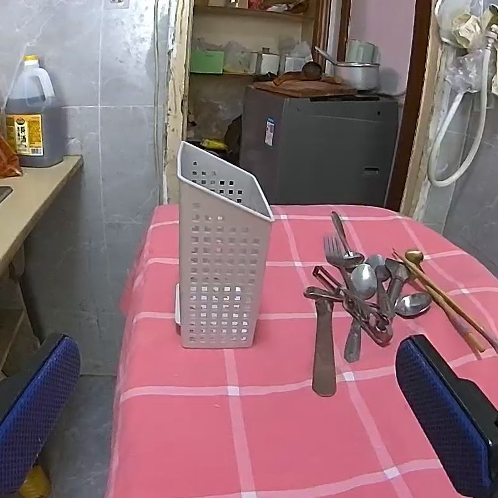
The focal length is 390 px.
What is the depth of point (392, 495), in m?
0.200
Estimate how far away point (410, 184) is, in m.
1.084
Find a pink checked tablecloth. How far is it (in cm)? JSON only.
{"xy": [276, 467], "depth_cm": 22.7}
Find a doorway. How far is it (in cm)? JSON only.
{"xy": [301, 41], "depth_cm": 209.7}
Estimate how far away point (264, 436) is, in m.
0.255
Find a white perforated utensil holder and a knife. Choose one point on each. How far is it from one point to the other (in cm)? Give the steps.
White perforated utensil holder: pixel (222, 254), depth ≈ 30.6 cm
Knife: pixel (323, 348), depth ≈ 35.5 cm
Gap in the image plane ≈ 13.4 cm
Depth gap = 35.5 - 30.6 = 4.9 cm
Total distance = √(gap in the image plane² + depth gap²) = √(13.4² + 4.9²) = 14.3 cm
